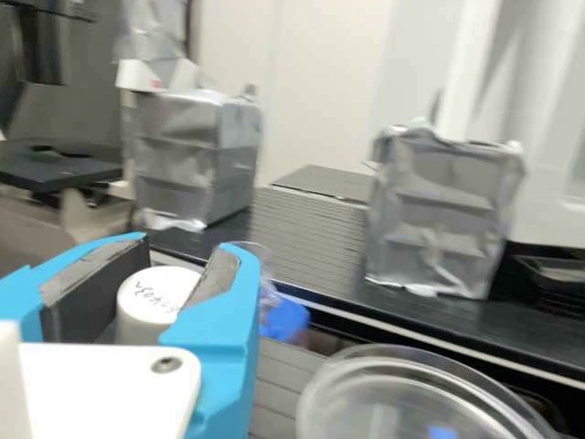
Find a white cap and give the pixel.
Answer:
(151,298)

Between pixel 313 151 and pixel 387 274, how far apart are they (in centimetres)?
87.5

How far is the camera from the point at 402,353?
7.69 inches

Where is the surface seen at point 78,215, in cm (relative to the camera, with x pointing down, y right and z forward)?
(-0.4, -23.3, 43.0)

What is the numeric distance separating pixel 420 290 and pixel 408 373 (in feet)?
0.37

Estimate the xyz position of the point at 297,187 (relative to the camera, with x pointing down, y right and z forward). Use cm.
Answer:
(-4.7, 0.2, 59.6)

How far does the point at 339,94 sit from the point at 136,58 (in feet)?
2.68

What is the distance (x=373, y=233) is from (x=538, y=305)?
0.14m

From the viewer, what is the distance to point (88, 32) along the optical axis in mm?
476

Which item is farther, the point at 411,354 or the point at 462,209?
the point at 462,209

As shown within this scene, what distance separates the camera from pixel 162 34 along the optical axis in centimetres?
34.6

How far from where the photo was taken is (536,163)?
300 millimetres

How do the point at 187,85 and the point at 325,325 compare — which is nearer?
the point at 325,325

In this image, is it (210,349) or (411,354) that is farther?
(411,354)

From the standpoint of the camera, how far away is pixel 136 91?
0.35 meters

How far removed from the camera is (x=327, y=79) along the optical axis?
1.09 metres

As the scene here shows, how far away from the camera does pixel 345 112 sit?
3.587 ft

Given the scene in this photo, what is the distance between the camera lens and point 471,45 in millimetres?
266
